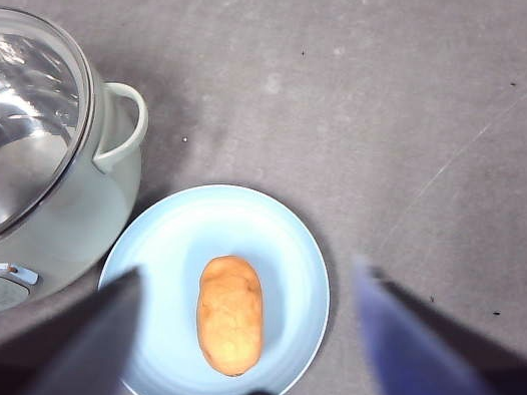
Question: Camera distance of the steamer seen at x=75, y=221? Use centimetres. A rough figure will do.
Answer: About 34 centimetres.

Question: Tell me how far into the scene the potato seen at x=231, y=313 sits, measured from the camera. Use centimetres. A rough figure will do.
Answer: It's 35 centimetres away.

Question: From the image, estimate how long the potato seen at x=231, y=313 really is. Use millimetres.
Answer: Estimated 93 millimetres.

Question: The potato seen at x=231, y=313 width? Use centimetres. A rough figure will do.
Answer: Just about 5 centimetres.

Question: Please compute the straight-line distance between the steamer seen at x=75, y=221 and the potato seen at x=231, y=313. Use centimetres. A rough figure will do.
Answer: Just about 14 centimetres.

